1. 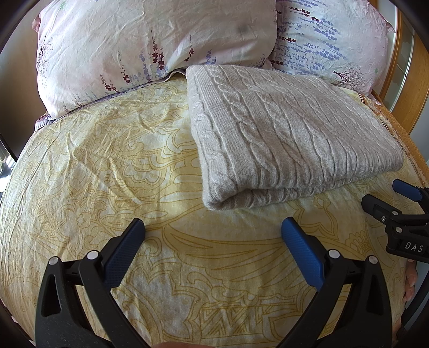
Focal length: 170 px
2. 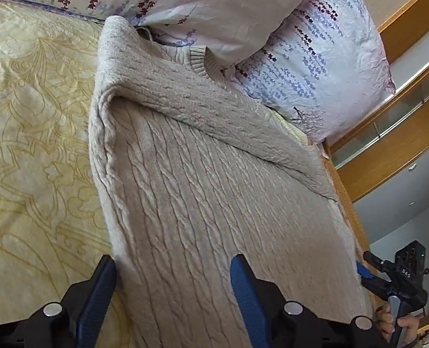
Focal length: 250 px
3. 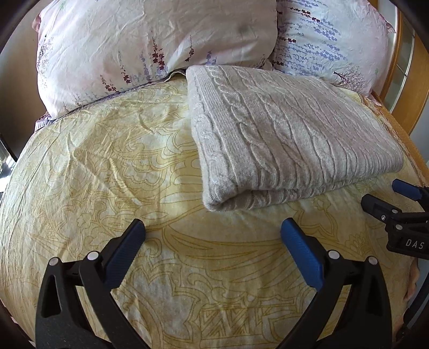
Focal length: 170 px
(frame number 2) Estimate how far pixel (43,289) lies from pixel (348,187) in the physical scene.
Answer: 201.0 cm
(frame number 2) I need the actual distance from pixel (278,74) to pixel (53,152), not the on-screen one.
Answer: 46.6 cm
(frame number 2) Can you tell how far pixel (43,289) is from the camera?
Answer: 8.2 cm
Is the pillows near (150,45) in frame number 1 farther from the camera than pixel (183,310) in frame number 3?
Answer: yes
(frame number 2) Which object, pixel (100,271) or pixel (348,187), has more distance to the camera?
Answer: pixel (348,187)
